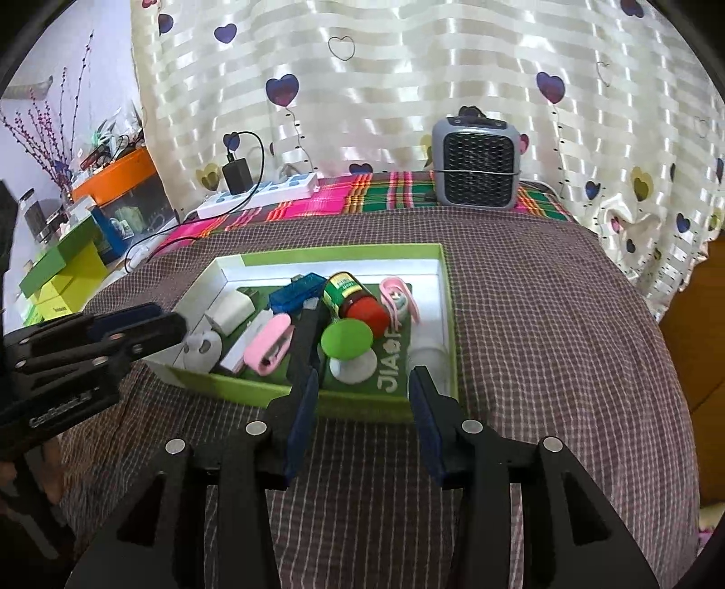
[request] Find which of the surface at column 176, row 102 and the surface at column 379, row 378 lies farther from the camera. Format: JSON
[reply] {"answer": "surface at column 176, row 102"}
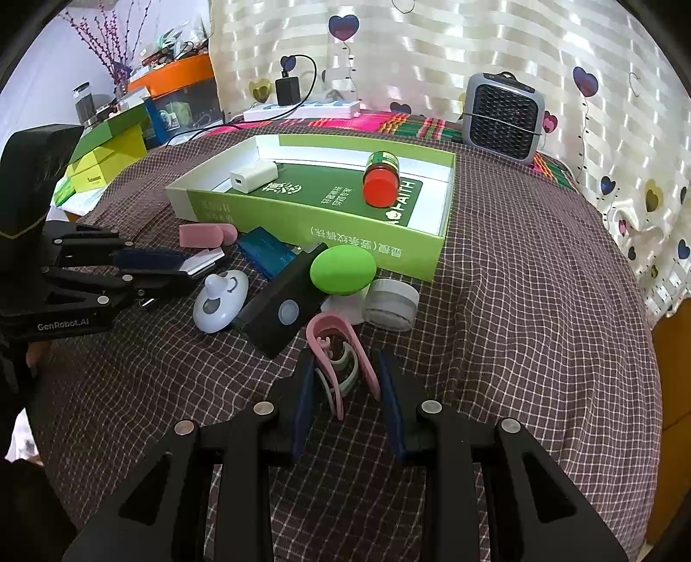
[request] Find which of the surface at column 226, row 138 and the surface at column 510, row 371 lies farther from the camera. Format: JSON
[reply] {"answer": "surface at column 226, row 138"}
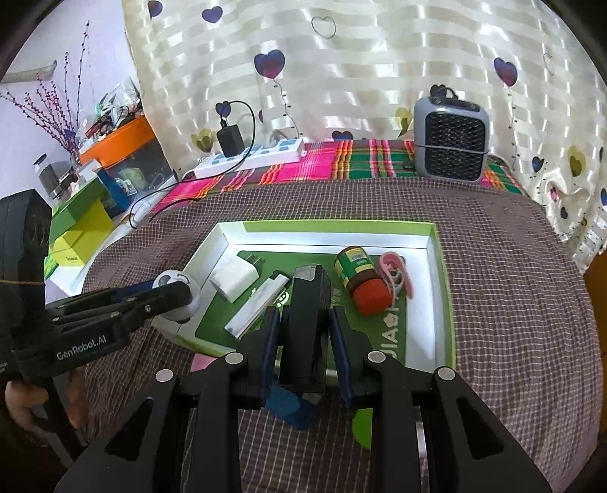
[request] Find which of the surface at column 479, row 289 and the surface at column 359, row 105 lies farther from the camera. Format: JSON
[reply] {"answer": "surface at column 359, row 105"}
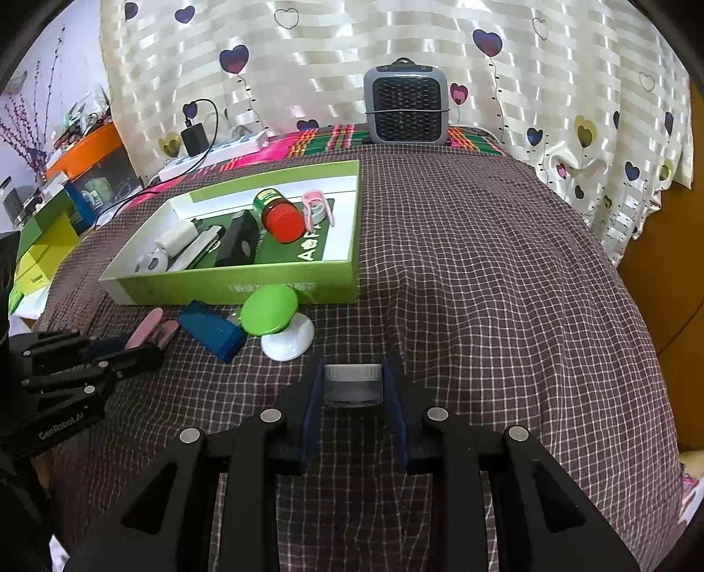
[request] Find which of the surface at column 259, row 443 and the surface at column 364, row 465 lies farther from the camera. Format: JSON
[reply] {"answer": "surface at column 364, row 465"}
